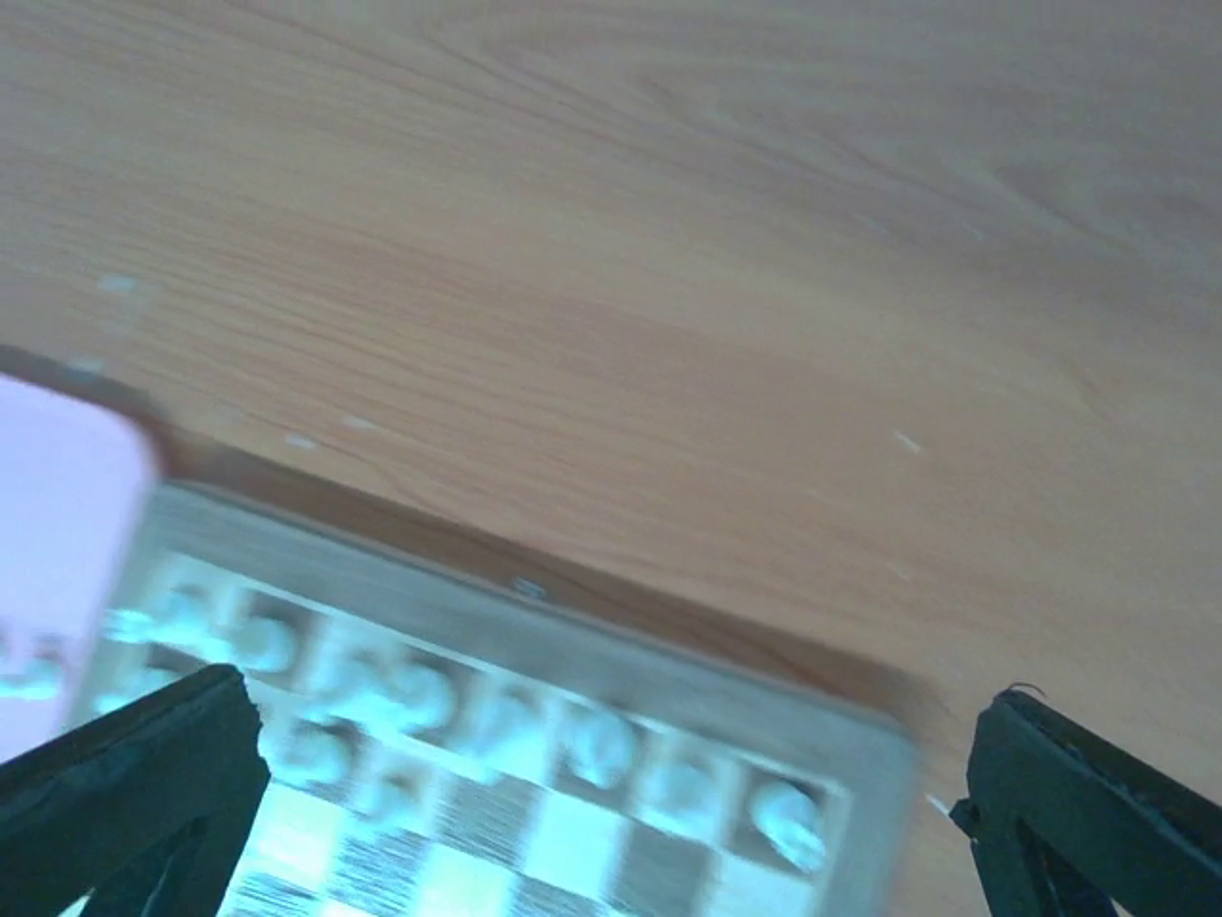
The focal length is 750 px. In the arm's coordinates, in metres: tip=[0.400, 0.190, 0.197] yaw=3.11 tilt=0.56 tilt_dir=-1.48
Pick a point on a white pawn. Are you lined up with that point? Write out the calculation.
White pawn: at (787, 816)
Spot straight below the gripper: (662, 602)
Offset right in the picture: about 0.041 m
Offset up in the picture: about -0.066 m
Picture right, in the arm's axes = (cos(yaw), sin(yaw)) = (cos(3.11), sin(3.11)) = (-1.000, 0.032)
Picture up, in the arm's axes = (-sin(yaw), cos(yaw)) = (-0.032, -1.000)
Move = offset right * picture right + offset up * picture up = 0.041 * (-1.000, 0.032) + (-0.066) * (-0.032, -1.000) = (-0.039, 0.067) m
New position = tip + move = (0.400, 0.190) + (-0.039, 0.067) = (0.361, 0.257) m
Length of the move = sqrt((-0.039)^2 + 0.067^2) = 0.078 m
Lined up (within 0.02 m)? 0.078 >= 0.02, so no
